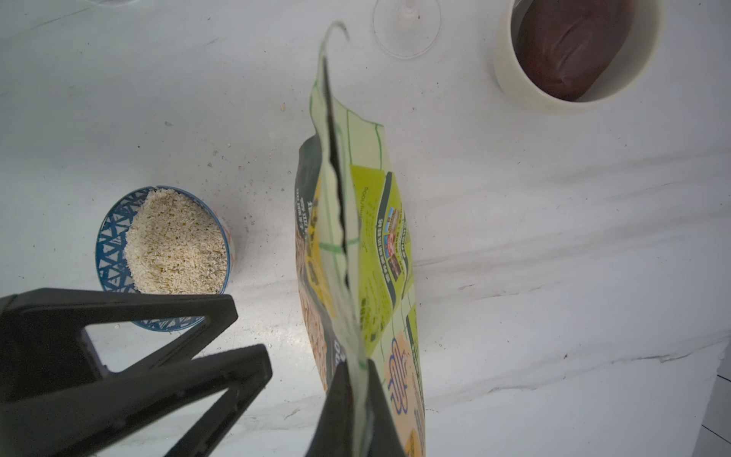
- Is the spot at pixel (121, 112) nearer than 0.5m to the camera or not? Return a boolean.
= true
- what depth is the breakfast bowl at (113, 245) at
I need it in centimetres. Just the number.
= 22.8
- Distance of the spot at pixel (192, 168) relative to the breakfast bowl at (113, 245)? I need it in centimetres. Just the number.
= 9.5
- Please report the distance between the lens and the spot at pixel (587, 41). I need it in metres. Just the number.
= 0.187
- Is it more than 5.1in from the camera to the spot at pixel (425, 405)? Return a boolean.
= true
